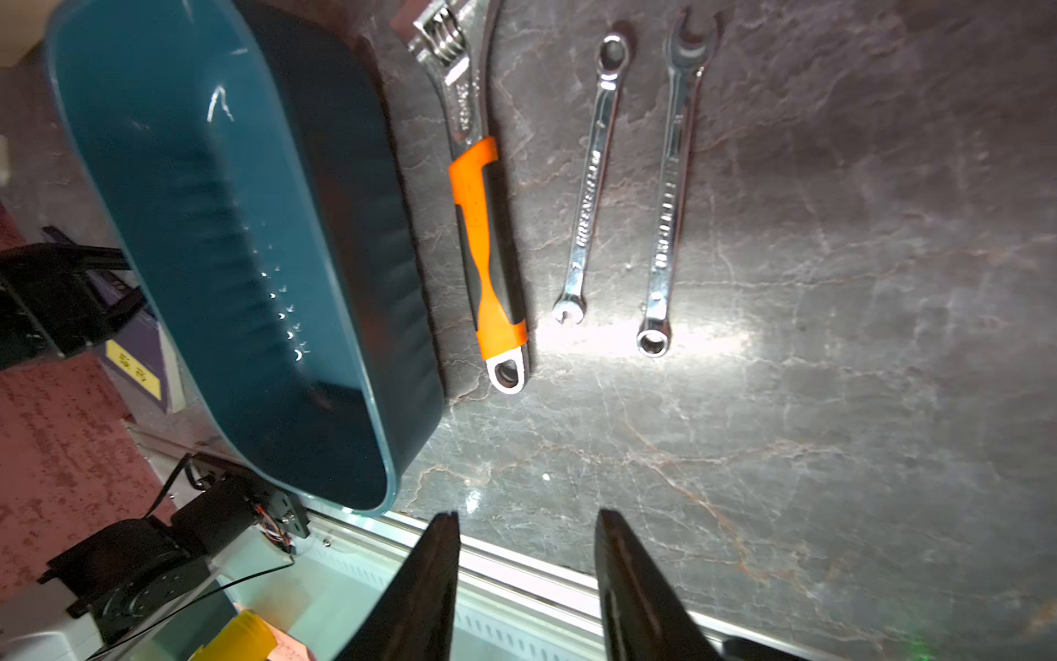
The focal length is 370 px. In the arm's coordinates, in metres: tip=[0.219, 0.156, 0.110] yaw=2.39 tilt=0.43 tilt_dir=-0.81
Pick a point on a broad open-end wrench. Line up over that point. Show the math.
Broad open-end wrench: pixel (688, 56)
Where the gripper would land: (615, 347)
Offset right in the image: about 0.014 m
Offset up in the image: about 0.110 m
Image right, in the arm's axes = (cos(yaw), sin(yaw)) = (cos(2.39), sin(2.39)) = (-0.731, 0.683)
Image up, in the arm's axes = (-sin(yaw), cos(yaw)) = (-0.683, -0.731)
Move = offset right * image right + offset up * image up = 0.014 * (-0.731, 0.683) + 0.110 * (-0.683, -0.731) = (-0.085, -0.071) m
Target = tip + move = (0.219, 0.156) + (-0.085, -0.071) = (0.134, 0.085) m
Distance to move = sqrt((-0.085)^2 + (-0.071)^2) = 0.111 m
Lined up before the move (within 0.02 m)? 0.111 >= 0.02, so no
